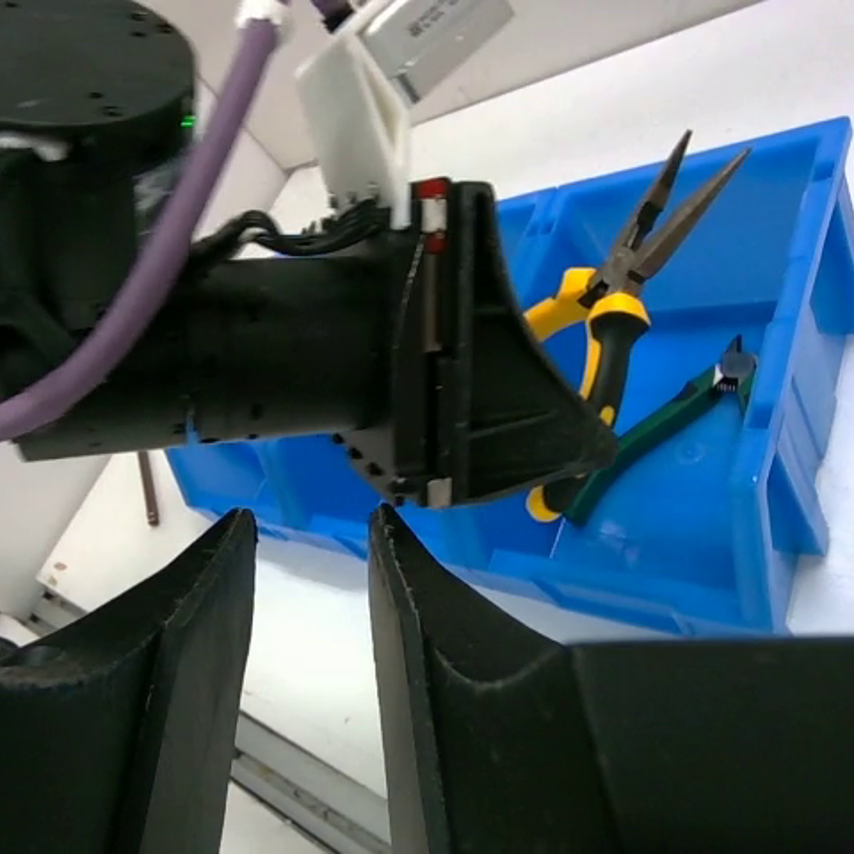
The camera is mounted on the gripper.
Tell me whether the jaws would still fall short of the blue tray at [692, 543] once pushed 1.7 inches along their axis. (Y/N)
Y

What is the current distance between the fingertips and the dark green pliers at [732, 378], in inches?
~13.3 inches

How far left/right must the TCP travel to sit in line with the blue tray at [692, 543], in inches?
Right 7.7 inches

